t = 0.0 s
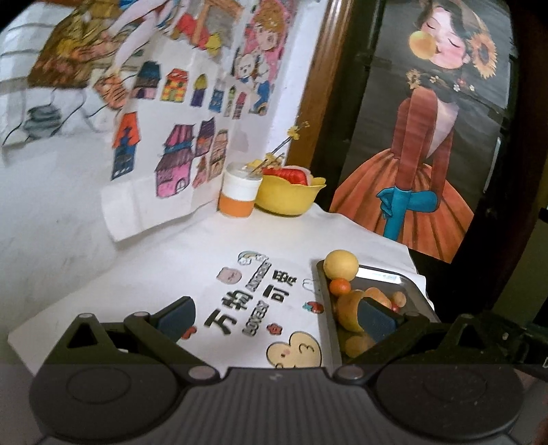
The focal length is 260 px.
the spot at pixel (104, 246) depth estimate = 10.7 in
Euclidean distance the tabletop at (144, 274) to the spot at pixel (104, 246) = 2.6 in
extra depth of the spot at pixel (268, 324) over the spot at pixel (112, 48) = 5.1 in
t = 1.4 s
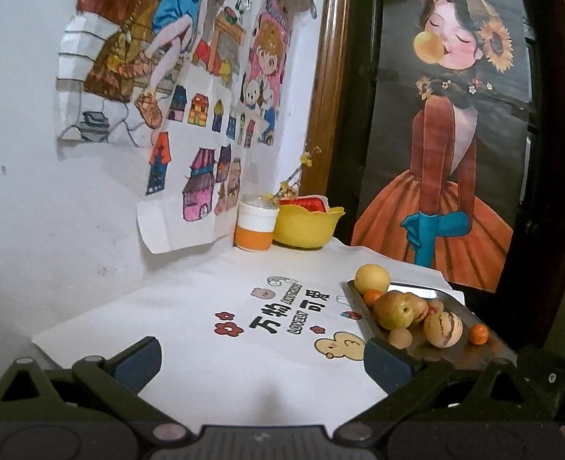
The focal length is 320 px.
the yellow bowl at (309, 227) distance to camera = 28.1 in
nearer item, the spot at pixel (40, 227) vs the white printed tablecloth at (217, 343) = The spot at pixel (40, 227)
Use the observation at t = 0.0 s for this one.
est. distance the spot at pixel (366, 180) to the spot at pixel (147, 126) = 33.1 in
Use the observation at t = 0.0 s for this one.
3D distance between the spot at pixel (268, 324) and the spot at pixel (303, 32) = 32.1 in
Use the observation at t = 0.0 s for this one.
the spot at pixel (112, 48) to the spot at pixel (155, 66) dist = 2.9 in
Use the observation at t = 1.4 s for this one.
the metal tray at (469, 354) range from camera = 13.2 in
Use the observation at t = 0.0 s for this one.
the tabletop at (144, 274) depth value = 12.0 in
